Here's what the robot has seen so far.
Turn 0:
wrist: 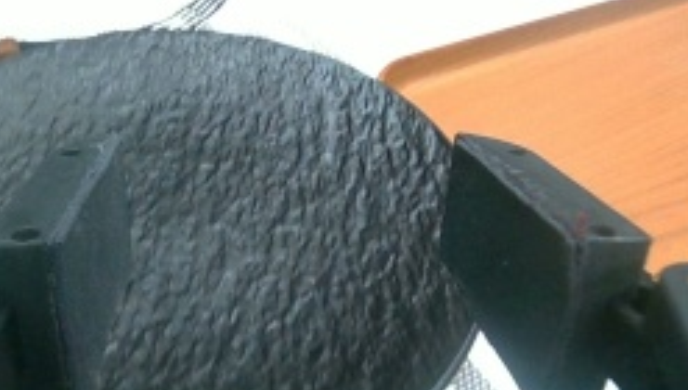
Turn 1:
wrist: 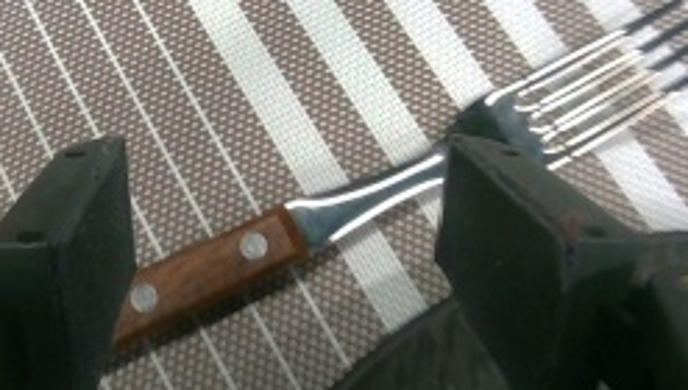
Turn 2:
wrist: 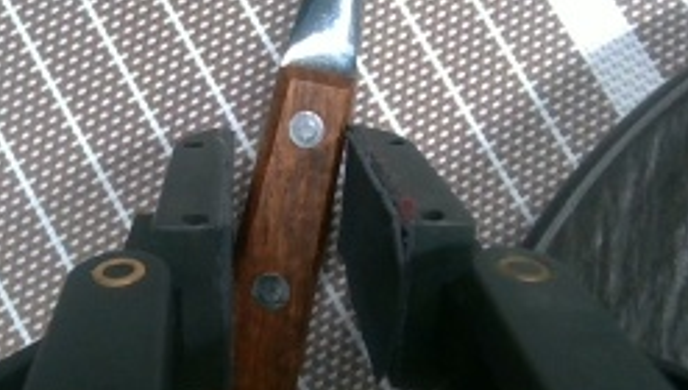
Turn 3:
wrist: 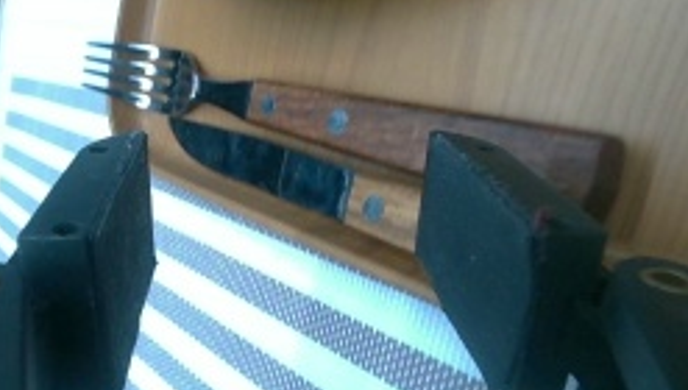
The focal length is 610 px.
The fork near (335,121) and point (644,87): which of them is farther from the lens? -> The more distant is the fork near (335,121).
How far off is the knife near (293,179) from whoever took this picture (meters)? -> 0.157 metres, roughly.
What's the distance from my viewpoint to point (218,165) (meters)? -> Roughly 0.182 metres from the viewpoint.
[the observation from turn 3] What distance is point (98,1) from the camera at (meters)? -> Around 0.263 metres.
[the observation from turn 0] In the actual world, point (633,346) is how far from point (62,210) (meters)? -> Around 0.077 metres.
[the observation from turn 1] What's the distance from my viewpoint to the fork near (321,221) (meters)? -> The fork near (321,221) sits about 0.150 metres away.
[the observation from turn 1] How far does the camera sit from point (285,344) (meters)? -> 0.145 metres from the camera.
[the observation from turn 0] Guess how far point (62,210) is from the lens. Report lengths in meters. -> Depth: 0.079 metres.
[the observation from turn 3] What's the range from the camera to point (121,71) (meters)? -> 0.222 metres from the camera.
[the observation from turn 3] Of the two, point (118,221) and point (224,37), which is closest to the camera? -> Point (118,221).
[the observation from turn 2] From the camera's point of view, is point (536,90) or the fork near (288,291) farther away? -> Point (536,90), it's more distant.
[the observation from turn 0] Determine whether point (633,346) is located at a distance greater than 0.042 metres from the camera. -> Yes
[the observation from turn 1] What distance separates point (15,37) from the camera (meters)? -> It's about 0.165 metres away.
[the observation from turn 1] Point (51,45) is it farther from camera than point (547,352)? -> Yes
